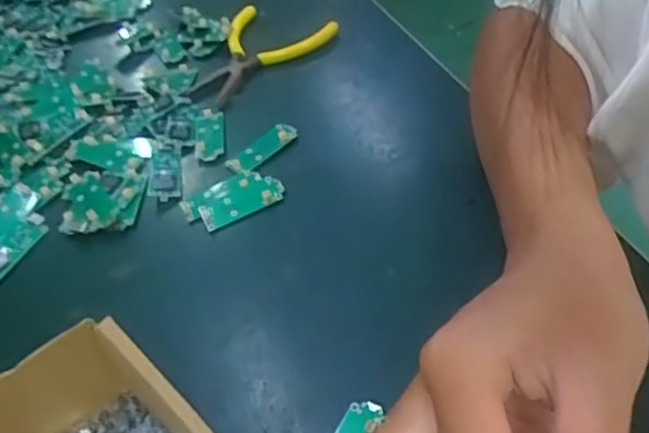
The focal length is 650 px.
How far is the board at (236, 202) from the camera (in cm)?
38.9
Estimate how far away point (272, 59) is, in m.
0.493
